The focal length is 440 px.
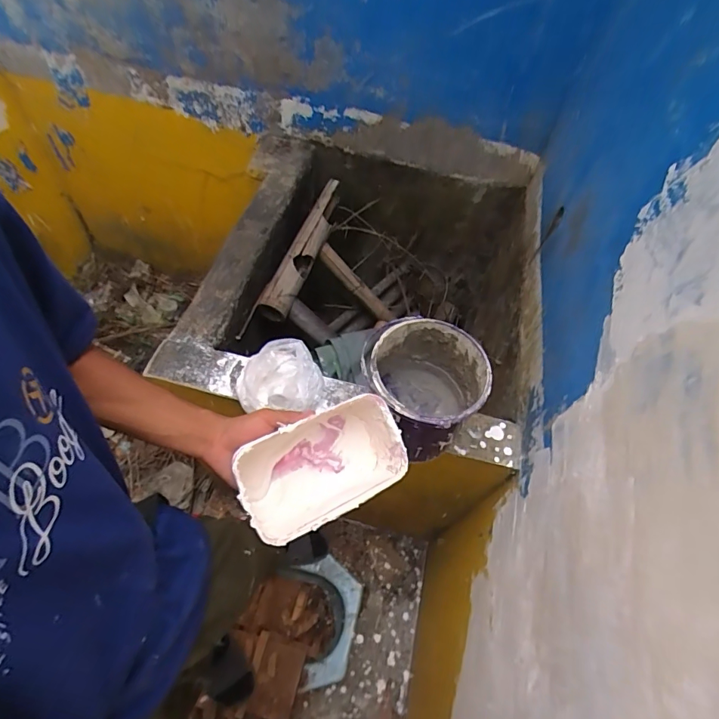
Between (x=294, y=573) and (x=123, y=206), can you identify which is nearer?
(x=294, y=573)

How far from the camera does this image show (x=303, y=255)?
119.8 centimetres

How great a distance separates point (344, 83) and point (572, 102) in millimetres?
594

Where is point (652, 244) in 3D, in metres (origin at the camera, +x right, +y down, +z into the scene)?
(0.371, -0.146, 0.557)

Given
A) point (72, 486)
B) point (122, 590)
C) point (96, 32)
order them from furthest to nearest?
point (96, 32), point (122, 590), point (72, 486)

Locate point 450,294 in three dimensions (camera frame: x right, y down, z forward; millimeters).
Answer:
(369, -265, 1789)

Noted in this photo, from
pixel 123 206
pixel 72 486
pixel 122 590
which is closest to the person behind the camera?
pixel 72 486

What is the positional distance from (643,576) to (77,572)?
0.483m

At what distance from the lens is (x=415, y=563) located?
1.426 metres

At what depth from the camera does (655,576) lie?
0.396 metres

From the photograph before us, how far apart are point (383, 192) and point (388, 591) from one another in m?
1.288

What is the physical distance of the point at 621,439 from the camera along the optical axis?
511mm

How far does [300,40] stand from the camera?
1.110m

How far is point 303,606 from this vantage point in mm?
1373

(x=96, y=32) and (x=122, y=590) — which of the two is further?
(x=96, y=32)

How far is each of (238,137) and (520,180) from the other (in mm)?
938

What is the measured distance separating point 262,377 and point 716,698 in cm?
69.7

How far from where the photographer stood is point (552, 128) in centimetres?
119.8

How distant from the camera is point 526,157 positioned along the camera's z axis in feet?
4.049

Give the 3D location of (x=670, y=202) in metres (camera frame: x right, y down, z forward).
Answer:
(0.377, -0.191, 0.535)

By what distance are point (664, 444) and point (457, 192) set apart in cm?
114.3

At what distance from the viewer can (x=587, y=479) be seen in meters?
0.567

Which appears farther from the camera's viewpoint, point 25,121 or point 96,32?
point 25,121
